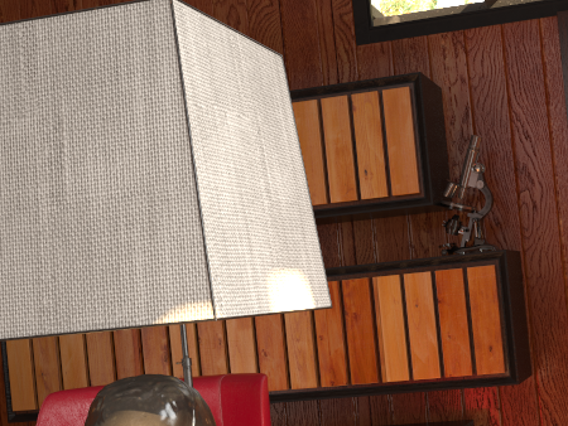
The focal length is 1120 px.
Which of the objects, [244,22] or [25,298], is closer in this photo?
[25,298]

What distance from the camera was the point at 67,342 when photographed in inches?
141

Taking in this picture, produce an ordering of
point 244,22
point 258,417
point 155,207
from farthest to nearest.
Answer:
point 244,22, point 258,417, point 155,207

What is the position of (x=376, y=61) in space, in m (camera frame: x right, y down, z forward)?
(0.30, -0.49, 3.63)

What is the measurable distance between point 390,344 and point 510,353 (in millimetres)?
350

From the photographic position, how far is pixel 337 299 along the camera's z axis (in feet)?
10.8

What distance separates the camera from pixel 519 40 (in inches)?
137

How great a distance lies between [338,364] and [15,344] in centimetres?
107

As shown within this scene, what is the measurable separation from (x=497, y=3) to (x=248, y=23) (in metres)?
0.83

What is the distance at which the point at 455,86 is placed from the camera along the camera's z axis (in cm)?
353

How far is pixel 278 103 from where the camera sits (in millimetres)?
1177

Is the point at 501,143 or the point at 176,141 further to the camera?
the point at 501,143

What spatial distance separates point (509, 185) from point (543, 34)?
479 mm

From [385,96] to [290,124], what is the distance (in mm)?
2112

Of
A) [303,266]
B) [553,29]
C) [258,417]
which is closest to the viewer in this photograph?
[303,266]

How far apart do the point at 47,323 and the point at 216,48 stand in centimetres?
29

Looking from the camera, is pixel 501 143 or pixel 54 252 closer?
pixel 54 252

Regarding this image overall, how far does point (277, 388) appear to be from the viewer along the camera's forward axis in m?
3.35

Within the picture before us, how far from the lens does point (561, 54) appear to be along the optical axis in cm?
342

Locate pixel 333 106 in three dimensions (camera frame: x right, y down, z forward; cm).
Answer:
(15, -31, 333)

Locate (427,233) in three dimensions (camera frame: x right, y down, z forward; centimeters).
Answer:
(45, 7, 354)

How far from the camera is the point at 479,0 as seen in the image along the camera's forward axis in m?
3.54

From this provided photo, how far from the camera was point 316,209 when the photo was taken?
3.37m
